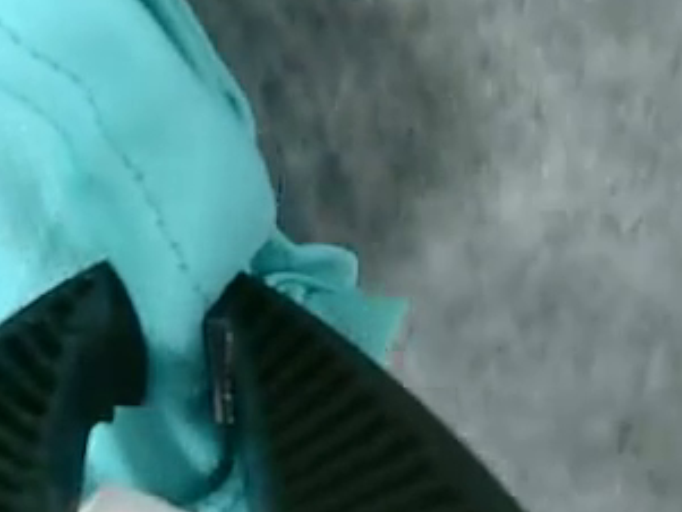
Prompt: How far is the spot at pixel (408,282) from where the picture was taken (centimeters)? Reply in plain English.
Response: From where the picture was taken, the spot at pixel (408,282) is about 16.0cm away.

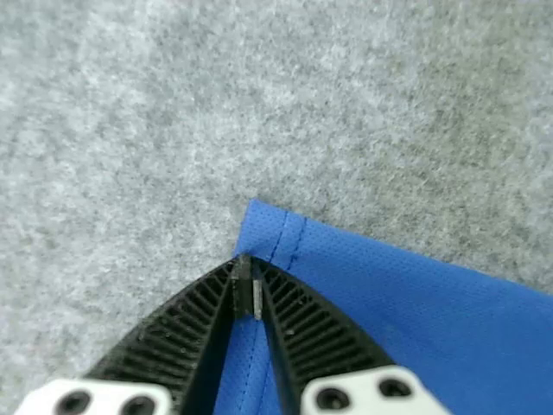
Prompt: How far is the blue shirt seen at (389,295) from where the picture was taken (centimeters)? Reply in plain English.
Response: From where the picture was taken, the blue shirt seen at (389,295) is about 14.0cm away.

